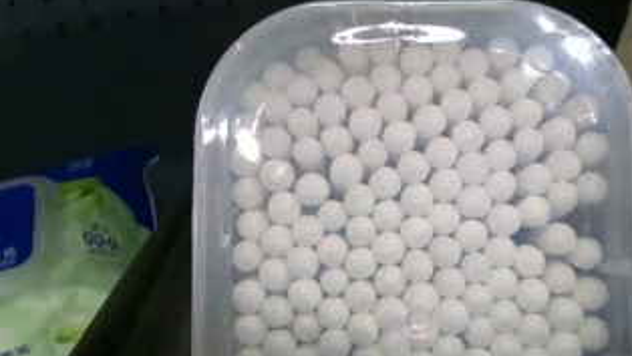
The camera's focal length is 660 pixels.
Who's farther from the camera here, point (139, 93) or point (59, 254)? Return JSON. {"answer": "point (139, 93)"}
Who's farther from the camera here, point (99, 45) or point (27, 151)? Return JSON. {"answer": "point (99, 45)"}
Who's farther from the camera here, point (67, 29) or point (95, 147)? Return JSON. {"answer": "point (67, 29)"}
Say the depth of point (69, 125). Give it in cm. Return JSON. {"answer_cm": 43.2}
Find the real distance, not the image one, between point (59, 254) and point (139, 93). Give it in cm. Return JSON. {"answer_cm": 17.8}
